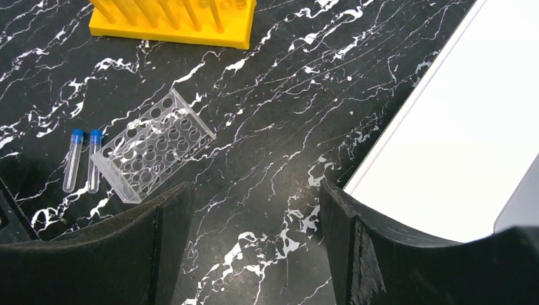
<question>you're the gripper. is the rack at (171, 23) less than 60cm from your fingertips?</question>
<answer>Yes</answer>
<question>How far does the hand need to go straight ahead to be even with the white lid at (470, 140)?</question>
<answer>Approx. 4.8cm</answer>
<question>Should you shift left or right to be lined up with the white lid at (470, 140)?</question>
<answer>Right</answer>
